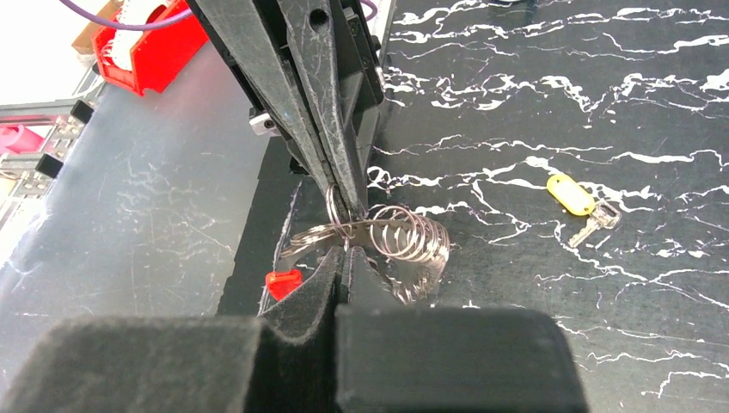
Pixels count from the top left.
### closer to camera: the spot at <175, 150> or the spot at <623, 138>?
the spot at <623, 138>

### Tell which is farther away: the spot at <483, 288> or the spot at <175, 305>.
the spot at <175, 305>

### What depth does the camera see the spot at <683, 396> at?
approximately 26.4 cm

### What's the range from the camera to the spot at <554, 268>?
approximately 32.4 cm

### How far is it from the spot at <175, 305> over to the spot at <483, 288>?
approximately 33.1 cm

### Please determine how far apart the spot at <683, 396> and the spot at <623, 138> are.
approximately 22.5 cm

